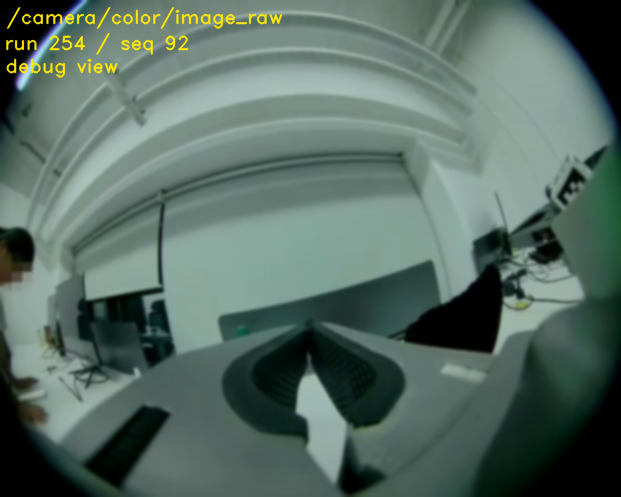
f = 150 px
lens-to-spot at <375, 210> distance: 0.812m
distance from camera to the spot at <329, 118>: 0.708m
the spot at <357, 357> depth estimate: 0.060m
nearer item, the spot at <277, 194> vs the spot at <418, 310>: the spot at <418, 310>
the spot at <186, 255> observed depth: 0.653m
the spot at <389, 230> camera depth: 0.792m
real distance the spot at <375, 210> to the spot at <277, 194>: 0.578m
